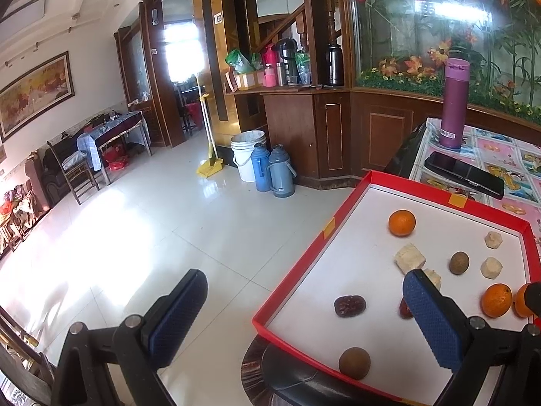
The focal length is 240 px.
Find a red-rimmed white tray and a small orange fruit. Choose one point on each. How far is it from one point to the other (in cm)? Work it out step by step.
Red-rimmed white tray: pixel (349, 259), depth ≈ 23.4 cm
Small orange fruit: pixel (403, 223), depth ≈ 24.2 cm
Offset in the image plane ≈ 7.1 cm
Depth offset = 24.2 − 23.4 = 0.8 cm
Straight-line distance = √(offset in the image plane² + depth offset²) = √(7.1² + 0.8²) = 7.1 cm
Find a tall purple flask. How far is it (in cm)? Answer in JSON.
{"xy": [456, 68], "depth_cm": 38.1}
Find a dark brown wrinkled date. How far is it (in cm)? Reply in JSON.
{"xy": [347, 306], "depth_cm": 17.8}
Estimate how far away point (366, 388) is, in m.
0.117
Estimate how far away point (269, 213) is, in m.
1.578
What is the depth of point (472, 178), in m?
0.347
